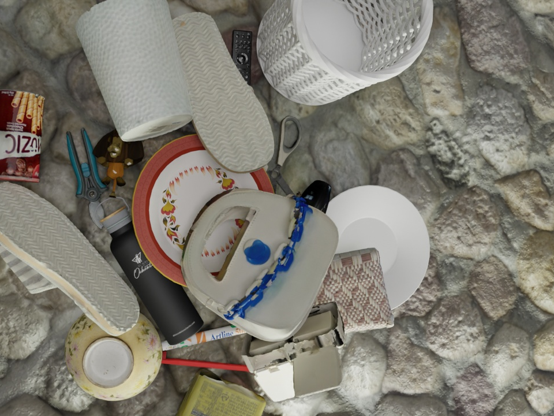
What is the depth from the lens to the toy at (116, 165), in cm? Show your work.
Edges: (143, 147), (109, 195)
Physical size across the line of sight ≈ 8.5 cm
Size in the image = √((143 - 109)² + (195 - 147)²) = 59 px
Focal length ≈ 530 px
Distance = focal length · physical size / size in the image = 530 · 8.5 / 59 = 76.4 cm
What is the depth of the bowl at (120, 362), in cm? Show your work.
Edges: (65, 357), (162, 357)
Physical size across the line of sight ≈ 14.0 cm
Size in the image = 162 - 65 = 97 px
Distance = focal length · physical size / size in the image = 530 · 14.0 / 97 = 76.5 cm
